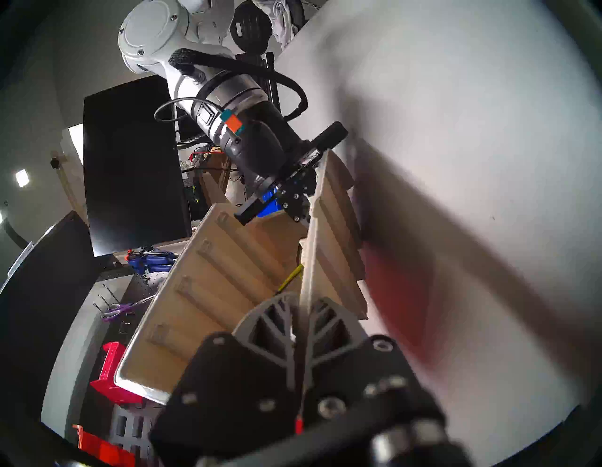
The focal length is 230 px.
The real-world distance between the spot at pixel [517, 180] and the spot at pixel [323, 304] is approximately 10.0 centimetres.
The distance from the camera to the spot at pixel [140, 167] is 69.9 centimetres.
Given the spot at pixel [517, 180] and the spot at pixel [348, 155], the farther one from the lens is the spot at pixel [348, 155].
